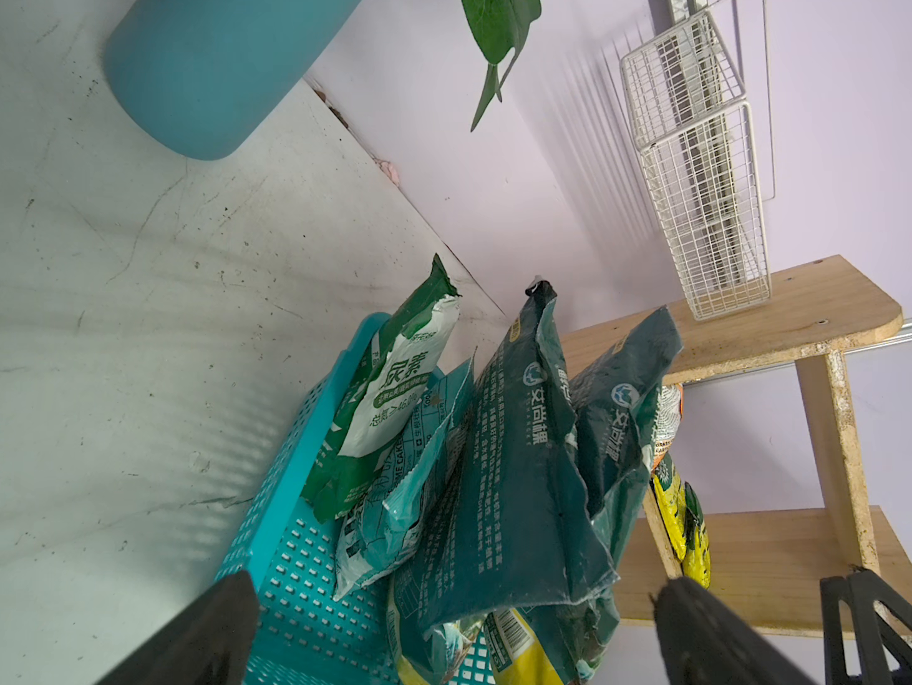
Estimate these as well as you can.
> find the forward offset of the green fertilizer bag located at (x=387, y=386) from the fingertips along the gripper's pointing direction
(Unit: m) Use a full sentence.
The gripper's remaining advance to be level with the green fertilizer bag located at (x=387, y=386) is 0.184 m.
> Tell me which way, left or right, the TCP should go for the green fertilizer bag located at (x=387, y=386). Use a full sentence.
To center on the green fertilizer bag located at (x=387, y=386), the arm must translate left.
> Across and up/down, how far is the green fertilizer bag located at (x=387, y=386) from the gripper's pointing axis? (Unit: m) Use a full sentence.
To center the green fertilizer bag located at (x=387, y=386) on the tool axis, the gripper moves 0.051 m left and 0.054 m down.
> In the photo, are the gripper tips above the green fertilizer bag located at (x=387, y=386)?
No.
